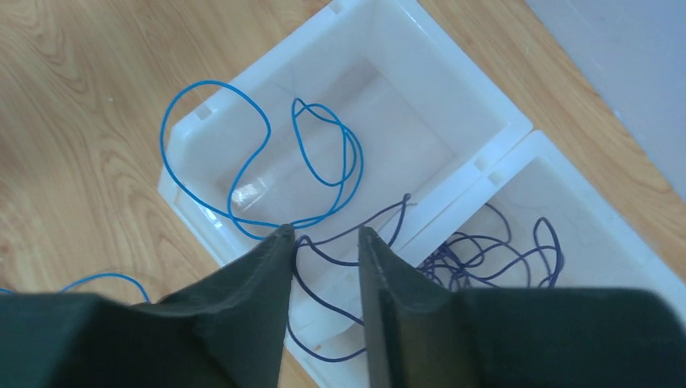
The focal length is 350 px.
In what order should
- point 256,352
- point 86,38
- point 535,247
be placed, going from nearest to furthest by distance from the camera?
1. point 256,352
2. point 535,247
3. point 86,38

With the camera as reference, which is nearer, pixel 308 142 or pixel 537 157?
pixel 537 157

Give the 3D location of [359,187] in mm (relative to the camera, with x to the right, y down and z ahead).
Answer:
(14, -3, 247)

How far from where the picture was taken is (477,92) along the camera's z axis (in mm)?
179

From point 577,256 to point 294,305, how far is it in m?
0.166

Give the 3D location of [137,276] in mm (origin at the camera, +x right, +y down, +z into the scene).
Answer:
(-142, 60, 242)

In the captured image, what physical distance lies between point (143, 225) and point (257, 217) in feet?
0.272

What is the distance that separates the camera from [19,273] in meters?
0.241

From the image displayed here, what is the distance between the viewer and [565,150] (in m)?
0.256

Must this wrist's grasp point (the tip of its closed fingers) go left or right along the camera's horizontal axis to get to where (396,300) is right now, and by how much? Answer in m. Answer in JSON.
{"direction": "right", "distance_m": 0.017}

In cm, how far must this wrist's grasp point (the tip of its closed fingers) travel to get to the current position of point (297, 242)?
9.3

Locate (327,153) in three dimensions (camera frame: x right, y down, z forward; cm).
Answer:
(-0.9, -2.7, 25.0)

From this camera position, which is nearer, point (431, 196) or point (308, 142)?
point (431, 196)

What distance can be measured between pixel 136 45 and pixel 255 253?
0.785 feet

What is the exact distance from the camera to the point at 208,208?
0.665 ft

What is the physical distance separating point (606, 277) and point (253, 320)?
20.2 centimetres

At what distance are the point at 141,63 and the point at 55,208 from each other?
0.401 feet

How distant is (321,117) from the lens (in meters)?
0.250

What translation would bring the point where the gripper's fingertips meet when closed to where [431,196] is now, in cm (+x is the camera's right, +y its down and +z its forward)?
(5.1, -1.6, 2.2)

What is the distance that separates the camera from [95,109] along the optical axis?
255mm

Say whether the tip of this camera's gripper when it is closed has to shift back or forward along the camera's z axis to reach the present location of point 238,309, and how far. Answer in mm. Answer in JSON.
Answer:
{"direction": "back", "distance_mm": 77}

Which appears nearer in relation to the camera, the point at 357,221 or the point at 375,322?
the point at 375,322

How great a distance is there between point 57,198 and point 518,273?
0.333 metres

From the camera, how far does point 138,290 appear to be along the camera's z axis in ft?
0.791

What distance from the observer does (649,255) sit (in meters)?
0.168

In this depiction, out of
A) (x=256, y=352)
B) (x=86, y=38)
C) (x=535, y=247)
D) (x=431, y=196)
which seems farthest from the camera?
(x=86, y=38)

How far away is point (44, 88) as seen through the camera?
0.256 metres
